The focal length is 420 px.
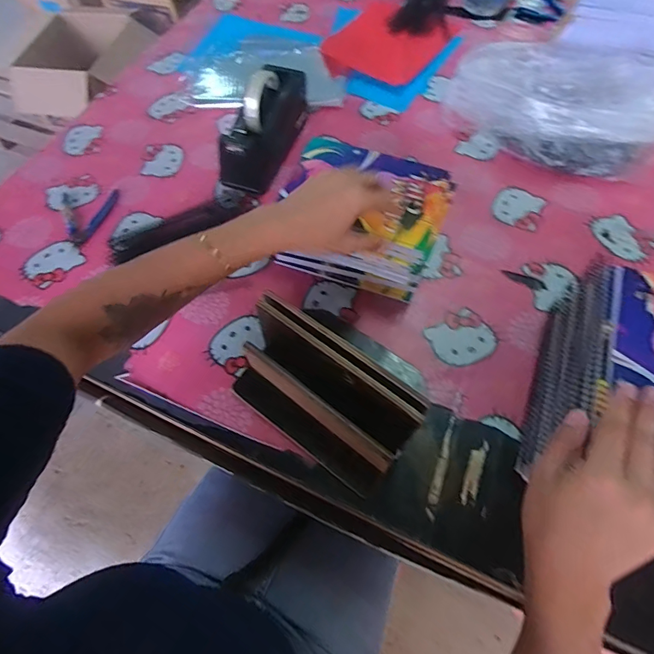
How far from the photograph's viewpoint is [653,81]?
2.071 feet

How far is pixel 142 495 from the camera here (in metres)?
1.28

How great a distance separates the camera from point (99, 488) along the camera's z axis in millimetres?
1279

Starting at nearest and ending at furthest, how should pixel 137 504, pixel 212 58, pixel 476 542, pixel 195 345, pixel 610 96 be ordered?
pixel 476 542 → pixel 195 345 → pixel 610 96 → pixel 212 58 → pixel 137 504

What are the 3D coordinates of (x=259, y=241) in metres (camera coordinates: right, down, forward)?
(-0.067, -0.085, 0.406)

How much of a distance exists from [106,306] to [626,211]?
0.73 m

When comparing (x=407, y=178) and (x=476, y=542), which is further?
(x=407, y=178)

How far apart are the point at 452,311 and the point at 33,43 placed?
2518 mm

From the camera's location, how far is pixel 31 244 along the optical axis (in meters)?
0.60

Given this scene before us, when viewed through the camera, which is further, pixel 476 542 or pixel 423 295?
pixel 423 295

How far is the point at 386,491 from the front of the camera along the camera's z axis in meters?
0.47

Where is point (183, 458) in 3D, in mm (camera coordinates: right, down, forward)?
(-450, 408, 1319)

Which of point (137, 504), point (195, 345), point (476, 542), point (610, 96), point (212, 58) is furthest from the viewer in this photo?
point (137, 504)

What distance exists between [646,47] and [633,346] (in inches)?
25.53

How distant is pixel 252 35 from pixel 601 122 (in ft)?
2.22

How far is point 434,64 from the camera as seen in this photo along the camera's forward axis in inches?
32.02

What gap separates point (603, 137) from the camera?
0.62 meters

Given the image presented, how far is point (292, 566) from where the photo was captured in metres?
0.59

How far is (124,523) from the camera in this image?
1.25 metres

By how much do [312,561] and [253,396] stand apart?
267 millimetres

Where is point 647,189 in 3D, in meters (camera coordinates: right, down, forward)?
(0.495, -0.215, 0.671)

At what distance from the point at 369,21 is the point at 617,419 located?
0.92m

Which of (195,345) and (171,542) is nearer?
(195,345)
